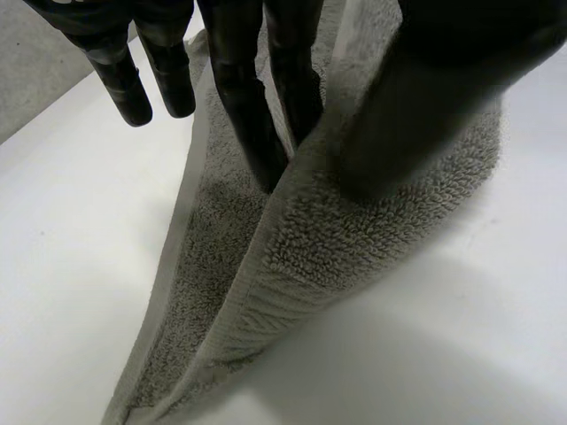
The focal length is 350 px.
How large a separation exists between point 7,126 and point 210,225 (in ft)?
1.847

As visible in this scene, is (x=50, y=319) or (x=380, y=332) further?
(x=50, y=319)

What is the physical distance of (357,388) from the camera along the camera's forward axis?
115 mm

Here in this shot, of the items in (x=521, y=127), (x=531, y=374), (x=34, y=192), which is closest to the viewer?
(x=531, y=374)

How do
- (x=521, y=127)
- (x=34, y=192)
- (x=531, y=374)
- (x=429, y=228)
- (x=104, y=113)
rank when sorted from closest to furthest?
(x=531, y=374)
(x=429, y=228)
(x=521, y=127)
(x=34, y=192)
(x=104, y=113)

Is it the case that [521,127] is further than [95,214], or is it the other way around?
[95,214]

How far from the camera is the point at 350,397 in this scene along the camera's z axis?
11.4 centimetres

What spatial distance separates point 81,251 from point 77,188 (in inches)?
3.81

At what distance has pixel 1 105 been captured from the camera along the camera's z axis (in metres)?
0.533

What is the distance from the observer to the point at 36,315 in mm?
214

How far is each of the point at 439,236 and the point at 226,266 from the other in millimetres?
91

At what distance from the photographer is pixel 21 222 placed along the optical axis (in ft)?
1.029

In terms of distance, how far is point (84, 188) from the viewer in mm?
302

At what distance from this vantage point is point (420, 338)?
11.9 centimetres

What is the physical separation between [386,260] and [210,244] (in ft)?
0.277

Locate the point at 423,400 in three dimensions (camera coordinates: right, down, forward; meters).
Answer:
(0.044, 0.058, 0.108)

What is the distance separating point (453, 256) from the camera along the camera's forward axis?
13.3 centimetres

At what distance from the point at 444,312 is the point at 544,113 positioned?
0.111m

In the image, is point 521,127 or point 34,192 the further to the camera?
point 34,192

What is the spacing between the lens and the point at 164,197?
0.239m

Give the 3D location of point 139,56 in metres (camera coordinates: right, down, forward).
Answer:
(-0.227, -0.250, 0.541)

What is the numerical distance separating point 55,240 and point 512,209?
11.65 inches

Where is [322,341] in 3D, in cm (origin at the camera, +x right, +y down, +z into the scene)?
(1.4, 4.6, 12.8)
